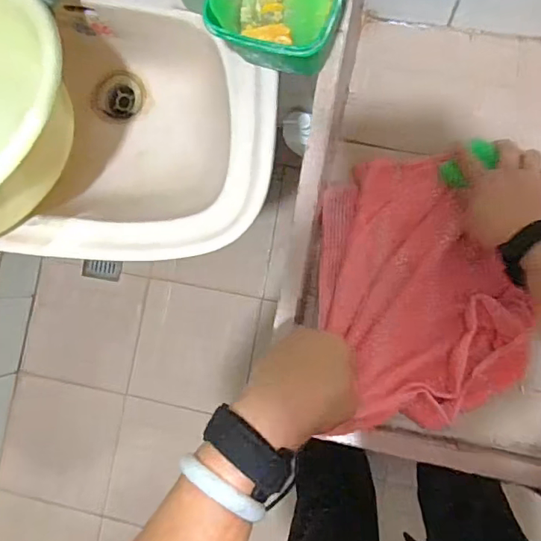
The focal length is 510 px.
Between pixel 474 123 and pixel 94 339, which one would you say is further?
pixel 94 339

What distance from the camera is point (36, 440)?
1.34 meters

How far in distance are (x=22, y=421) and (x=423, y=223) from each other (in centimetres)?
121.2

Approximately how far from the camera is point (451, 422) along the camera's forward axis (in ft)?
1.54

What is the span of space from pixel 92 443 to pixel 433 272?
1103 mm

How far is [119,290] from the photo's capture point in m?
1.34

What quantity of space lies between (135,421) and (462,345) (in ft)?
3.35

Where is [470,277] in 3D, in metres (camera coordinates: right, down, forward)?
(0.199, 0.006, 0.500)

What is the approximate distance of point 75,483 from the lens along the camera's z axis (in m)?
1.32

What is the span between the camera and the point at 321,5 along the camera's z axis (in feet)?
1.46

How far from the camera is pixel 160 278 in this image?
1.32 metres

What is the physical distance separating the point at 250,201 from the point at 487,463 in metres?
0.33

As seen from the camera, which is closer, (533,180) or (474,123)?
(533,180)

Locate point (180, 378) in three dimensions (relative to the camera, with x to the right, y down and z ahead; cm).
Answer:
(-22.1, 26.7, 129.6)

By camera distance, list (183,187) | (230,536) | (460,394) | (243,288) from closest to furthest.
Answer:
(230,536) → (460,394) → (183,187) → (243,288)

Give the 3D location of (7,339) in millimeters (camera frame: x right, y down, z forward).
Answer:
(-652, 168, 1312)

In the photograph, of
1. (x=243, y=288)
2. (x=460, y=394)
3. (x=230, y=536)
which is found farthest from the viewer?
(x=243, y=288)

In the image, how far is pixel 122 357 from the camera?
1335 millimetres

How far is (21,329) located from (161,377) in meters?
0.39

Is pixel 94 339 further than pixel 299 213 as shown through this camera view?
Yes

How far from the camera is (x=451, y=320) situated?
49.2 centimetres

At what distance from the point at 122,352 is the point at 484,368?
3.402 feet

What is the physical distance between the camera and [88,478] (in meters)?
1.31
